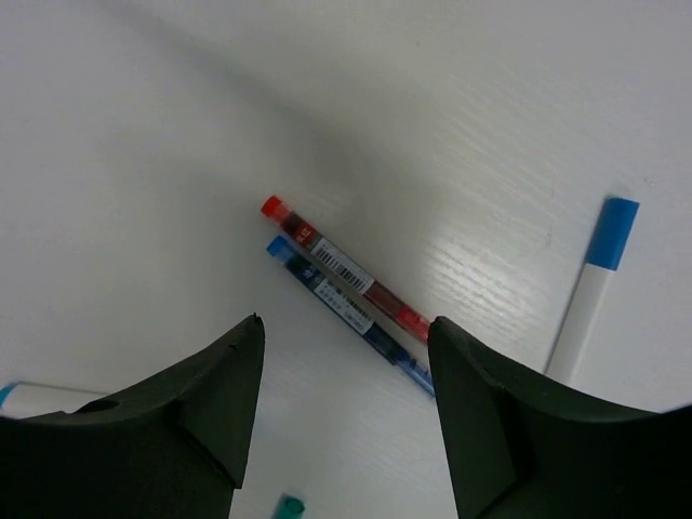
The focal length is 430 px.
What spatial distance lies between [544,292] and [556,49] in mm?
104

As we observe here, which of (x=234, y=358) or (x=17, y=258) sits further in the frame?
(x=17, y=258)

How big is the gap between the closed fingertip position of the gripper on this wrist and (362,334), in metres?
0.05

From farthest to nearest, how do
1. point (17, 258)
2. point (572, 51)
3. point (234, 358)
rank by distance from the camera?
point (17, 258) > point (572, 51) > point (234, 358)

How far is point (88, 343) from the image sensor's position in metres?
0.20

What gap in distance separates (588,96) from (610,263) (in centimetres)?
7.2

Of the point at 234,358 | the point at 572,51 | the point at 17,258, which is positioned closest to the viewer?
the point at 234,358

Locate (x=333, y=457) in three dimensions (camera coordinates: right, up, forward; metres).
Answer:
(-0.010, -0.095, 0.209)

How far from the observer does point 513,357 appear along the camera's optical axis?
0.20 m

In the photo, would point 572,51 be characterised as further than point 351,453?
No

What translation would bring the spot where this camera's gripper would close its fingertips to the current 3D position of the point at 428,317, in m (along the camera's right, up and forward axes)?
(0.037, -0.003, 0.047)

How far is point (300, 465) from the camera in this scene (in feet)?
0.69

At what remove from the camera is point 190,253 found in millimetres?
194

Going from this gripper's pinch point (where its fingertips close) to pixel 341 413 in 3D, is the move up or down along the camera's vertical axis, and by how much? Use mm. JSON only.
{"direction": "down", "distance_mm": 50}

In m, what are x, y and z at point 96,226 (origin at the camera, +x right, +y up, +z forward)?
(-0.118, 0.018, 0.193)

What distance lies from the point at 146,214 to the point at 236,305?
5.7 cm

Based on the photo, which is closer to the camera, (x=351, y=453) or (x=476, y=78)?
(x=476, y=78)

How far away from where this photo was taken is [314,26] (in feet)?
0.58

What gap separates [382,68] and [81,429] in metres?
0.17

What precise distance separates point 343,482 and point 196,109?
18.9cm

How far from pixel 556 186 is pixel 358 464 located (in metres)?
0.16

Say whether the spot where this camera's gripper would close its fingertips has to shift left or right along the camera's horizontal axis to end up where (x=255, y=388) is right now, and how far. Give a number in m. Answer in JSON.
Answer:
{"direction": "left", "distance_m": 0.028}

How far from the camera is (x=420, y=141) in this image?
0.18 meters

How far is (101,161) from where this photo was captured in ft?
0.62

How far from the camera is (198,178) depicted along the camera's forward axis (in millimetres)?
188

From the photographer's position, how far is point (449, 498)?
212mm

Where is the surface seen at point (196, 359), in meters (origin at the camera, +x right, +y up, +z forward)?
(-0.038, -0.023, 0.103)
